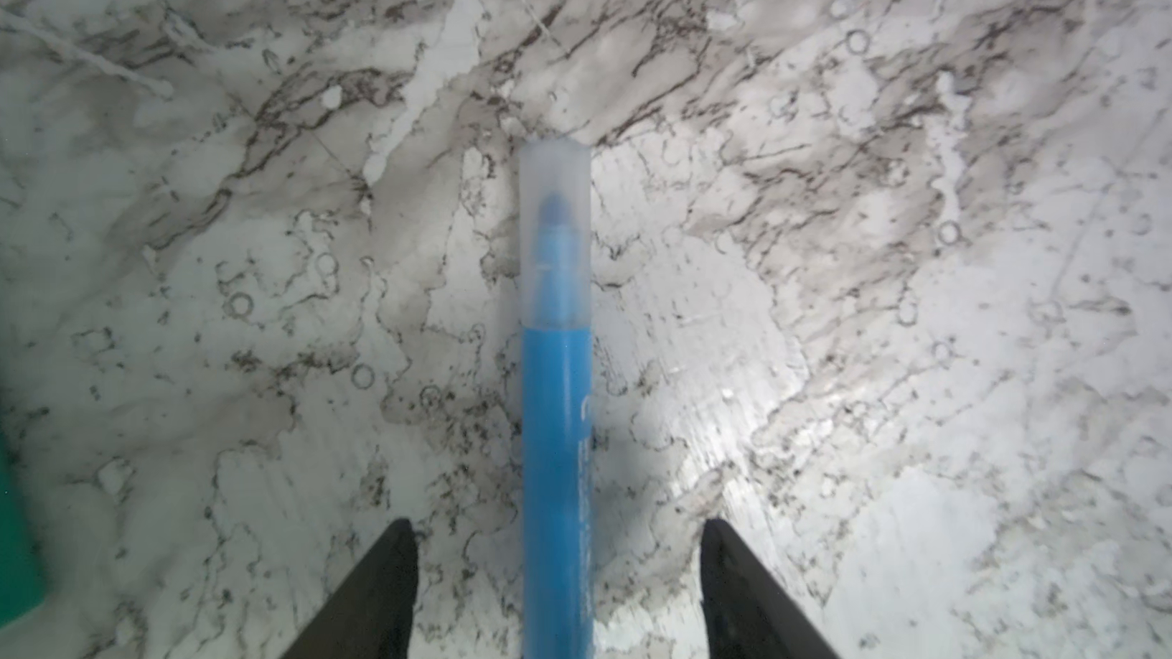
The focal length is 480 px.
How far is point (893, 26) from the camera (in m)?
0.111
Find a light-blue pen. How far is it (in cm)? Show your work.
Pixel: (540, 306)
Opposite edges: (523, 415), (589, 415)
Size in the image = 589 − 523 = 66 px
Actual size ≈ 1.4 cm
Distance from the camera = focal length × actual size / size in the image = 480 × 1.4 / 66 = 10.2 cm
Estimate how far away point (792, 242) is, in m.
0.112
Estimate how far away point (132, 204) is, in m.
0.105
